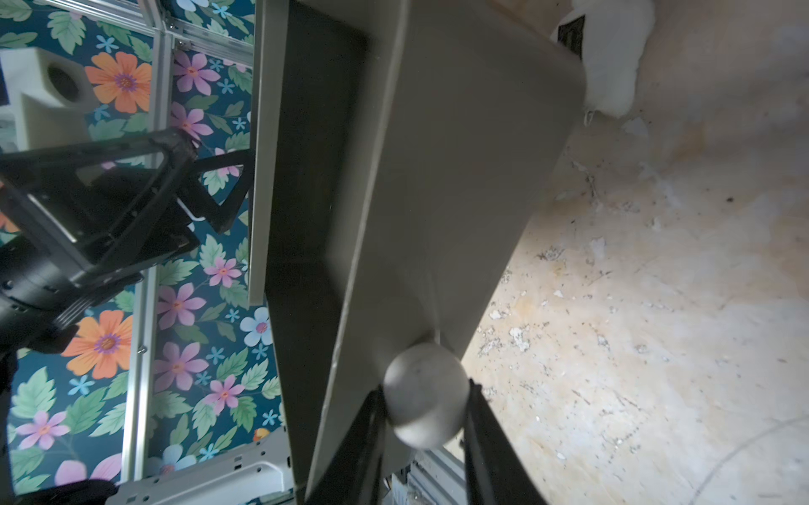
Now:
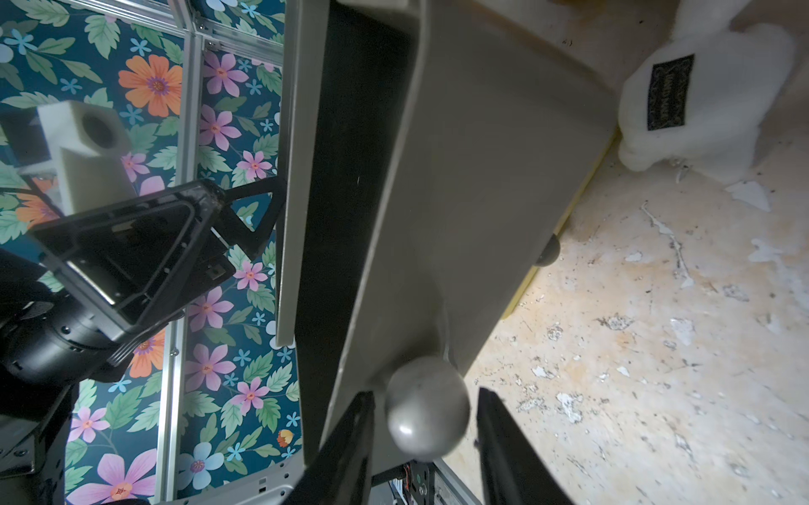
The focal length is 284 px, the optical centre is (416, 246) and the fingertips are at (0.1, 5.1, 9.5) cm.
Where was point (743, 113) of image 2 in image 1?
[623, 60]
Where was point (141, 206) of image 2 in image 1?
[111, 149]
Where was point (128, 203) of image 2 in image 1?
[96, 144]
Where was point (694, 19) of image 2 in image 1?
out of view
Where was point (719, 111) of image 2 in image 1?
[607, 60]
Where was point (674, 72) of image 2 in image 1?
[573, 30]
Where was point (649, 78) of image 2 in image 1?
[557, 35]
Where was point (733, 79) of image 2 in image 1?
[612, 32]
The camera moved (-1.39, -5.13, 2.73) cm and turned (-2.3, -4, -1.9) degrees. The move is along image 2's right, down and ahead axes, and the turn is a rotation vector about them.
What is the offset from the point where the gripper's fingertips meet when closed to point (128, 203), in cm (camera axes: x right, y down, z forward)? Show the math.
Match in image 1: (96, 144)
Lens distortion: small
With the camera's turn undone = (96, 144) rotated by (2.3, 4, 1.9) degrees = (137, 129)
Shift in y = 129 - 203 = -74 px
Pixels from centre = 129 - 246 = -117 px
Depth = (focal length × move down - pixels from centre × move ahead) / shift = (284 × (-5.13) - (-117) × 2.73) / (-74) = (-1456.92 - (-319.41)) / (-74) = -1137.51 / (-74) = 15.4 cm
Right of the camera ≈ -15.8 cm
Down from the camera ≈ -2.2 cm
From the fingertips = (right, down, depth) - fingertips = (-15.8, -2.2, 15.4) - (0.1, 5.1, 9.5) = (-15.9, -7.3, 5.9) cm
If I closed now, would that point be between the fingertips? no
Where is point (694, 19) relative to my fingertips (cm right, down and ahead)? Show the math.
Match in image 1: out of view, so can't triangulate
Depth by eye ≈ 14.3 cm
Right of the camera ≈ 14.1 cm
Down from the camera ≈ -10.8 cm
From the fingertips = (right, down, depth) - fingertips = (14.1, -10.8, 14.3) - (0.1, 5.1, 9.5) = (14.0, -15.9, 4.8) cm
If I closed now, would that point be between the fingertips? no
